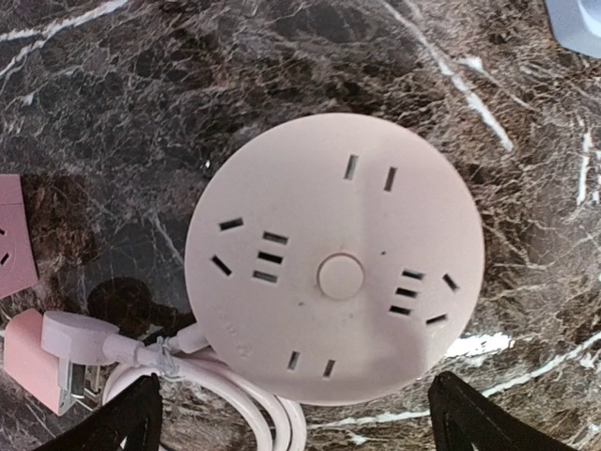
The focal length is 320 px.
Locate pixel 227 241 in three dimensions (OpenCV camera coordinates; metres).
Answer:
(-0.020, 0.005, 0.098)

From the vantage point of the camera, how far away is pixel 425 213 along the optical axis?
0.10 m

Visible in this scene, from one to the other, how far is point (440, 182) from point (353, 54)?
0.212 feet

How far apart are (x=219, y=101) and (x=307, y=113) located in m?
0.04

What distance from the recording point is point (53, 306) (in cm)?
13.7

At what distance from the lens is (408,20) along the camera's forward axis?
4.45 inches

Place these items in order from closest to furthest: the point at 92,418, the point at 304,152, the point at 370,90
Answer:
the point at 92,418, the point at 304,152, the point at 370,90

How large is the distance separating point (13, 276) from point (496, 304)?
0.23m

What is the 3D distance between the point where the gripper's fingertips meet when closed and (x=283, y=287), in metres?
0.04

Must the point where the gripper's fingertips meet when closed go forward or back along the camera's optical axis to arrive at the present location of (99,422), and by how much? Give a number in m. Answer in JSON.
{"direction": "back", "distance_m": 0.033}

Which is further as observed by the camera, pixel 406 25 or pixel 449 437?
pixel 406 25

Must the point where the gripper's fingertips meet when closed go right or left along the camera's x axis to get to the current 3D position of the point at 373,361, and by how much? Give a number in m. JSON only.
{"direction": "right", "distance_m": 0.025}

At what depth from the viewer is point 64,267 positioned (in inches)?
5.24

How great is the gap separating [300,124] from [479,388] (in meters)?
0.15

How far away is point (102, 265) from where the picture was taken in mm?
132

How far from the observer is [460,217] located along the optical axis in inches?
3.72

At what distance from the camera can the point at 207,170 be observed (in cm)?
12.5

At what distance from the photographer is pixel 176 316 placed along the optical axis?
133mm

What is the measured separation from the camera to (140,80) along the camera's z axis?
12.1 cm

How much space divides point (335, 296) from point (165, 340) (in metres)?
0.07

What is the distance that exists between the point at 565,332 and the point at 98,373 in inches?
10.15

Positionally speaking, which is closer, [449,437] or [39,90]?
[449,437]

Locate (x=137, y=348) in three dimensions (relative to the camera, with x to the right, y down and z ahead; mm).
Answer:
(-62, 49, 113)

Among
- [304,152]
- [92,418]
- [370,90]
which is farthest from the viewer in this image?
[370,90]

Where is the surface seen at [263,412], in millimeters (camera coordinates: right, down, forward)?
(-14, 88, 136)

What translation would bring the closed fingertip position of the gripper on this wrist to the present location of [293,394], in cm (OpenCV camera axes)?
(-0.2, 0.6, 1.2)

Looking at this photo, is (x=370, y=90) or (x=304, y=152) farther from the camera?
(x=370, y=90)
